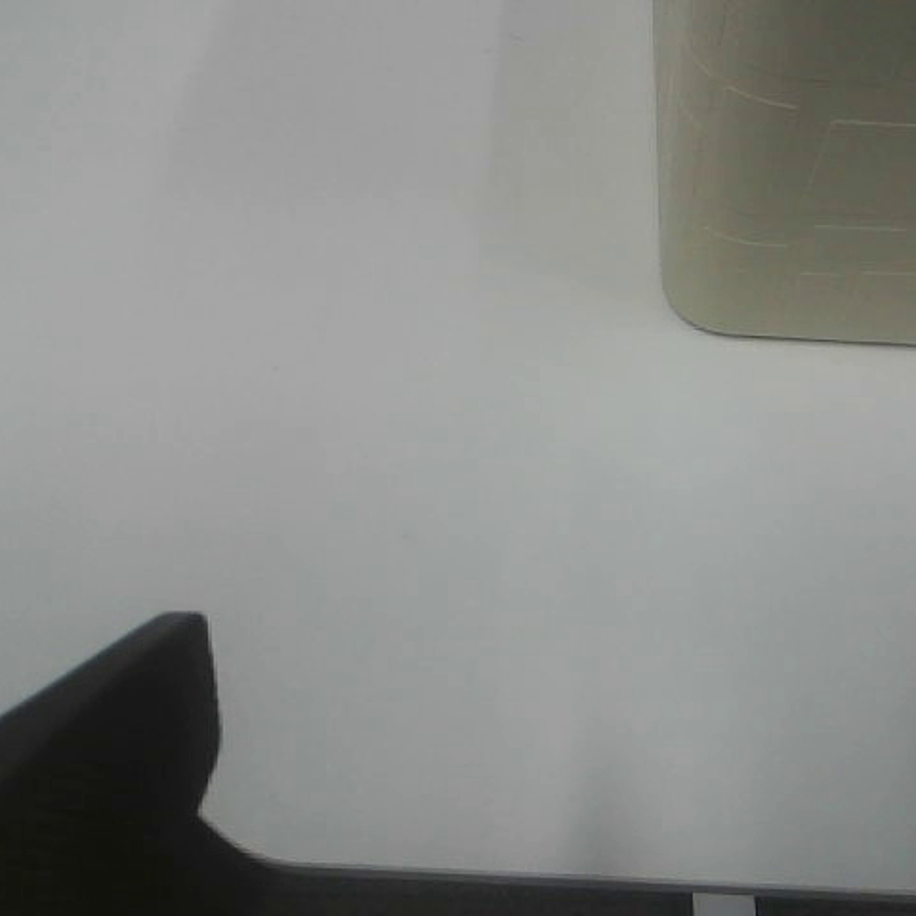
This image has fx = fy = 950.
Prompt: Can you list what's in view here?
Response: White surface, rounded-corner beige-green object, dark gripper part

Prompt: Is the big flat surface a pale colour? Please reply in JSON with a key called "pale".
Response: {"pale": true}

Prompt: How far does the point at (913, 170) sit to either side of the jaws?
Response: right 12.0 centimeters

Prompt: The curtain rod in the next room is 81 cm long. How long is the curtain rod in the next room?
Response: 81 cm

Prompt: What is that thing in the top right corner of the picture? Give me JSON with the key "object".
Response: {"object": "beige-green object with a rounded corner and thin pale lines"}

